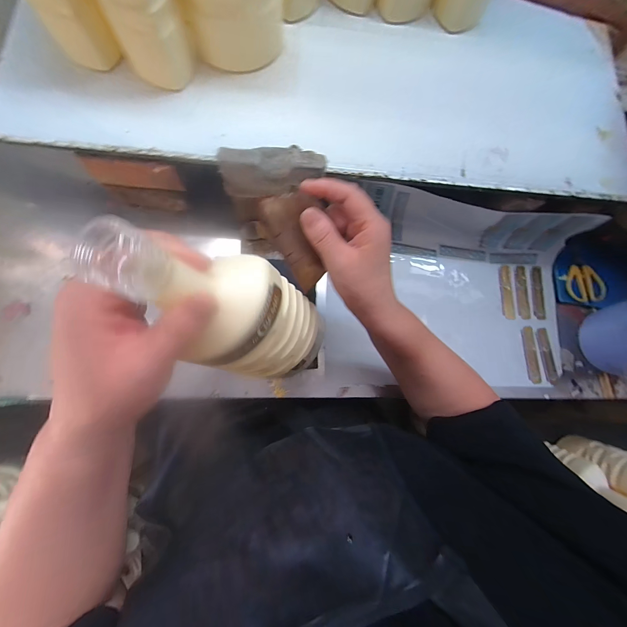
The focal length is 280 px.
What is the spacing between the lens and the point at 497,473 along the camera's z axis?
249 millimetres

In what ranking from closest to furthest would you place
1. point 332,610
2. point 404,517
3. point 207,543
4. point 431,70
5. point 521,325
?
point 332,610 < point 404,517 < point 207,543 < point 431,70 < point 521,325

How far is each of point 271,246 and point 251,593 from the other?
265mm

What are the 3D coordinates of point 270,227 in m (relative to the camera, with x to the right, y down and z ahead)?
(-0.039, -0.077, 0.249)

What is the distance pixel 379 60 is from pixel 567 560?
54.2 cm

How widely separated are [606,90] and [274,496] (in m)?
0.65

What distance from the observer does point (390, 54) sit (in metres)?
0.38

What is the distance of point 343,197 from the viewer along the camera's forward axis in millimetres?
241

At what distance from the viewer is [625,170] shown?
36.3cm

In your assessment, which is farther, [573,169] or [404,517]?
[573,169]

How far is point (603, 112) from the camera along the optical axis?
1.214 feet

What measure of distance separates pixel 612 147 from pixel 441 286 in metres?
0.27

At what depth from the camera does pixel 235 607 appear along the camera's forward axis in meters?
0.19

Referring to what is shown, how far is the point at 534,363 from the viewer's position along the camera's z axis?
46.0 centimetres

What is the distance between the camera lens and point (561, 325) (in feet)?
1.55

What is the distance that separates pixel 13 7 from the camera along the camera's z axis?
33.4cm

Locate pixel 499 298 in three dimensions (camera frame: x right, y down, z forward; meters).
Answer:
(0.314, -0.026, 0.469)

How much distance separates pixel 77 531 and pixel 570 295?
0.70m

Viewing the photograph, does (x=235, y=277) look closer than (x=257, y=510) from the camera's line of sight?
Yes

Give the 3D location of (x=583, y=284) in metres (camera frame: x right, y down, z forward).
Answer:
(0.461, -0.050, 0.474)

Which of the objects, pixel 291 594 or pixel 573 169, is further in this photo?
pixel 573 169

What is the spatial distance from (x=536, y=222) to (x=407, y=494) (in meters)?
0.43

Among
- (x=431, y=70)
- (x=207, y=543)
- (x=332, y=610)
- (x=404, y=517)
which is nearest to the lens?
(x=332, y=610)
